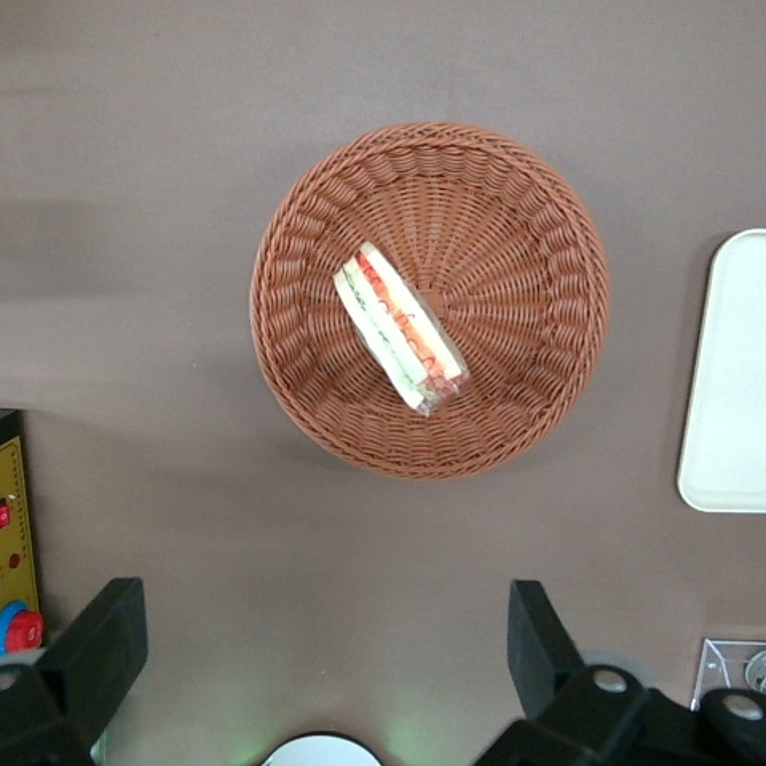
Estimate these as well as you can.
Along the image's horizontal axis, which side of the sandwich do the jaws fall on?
left
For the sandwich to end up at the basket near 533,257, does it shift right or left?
right
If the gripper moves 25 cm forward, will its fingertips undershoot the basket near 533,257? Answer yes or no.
yes
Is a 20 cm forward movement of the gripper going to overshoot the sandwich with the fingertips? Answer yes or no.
no
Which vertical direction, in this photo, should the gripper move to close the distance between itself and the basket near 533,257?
up
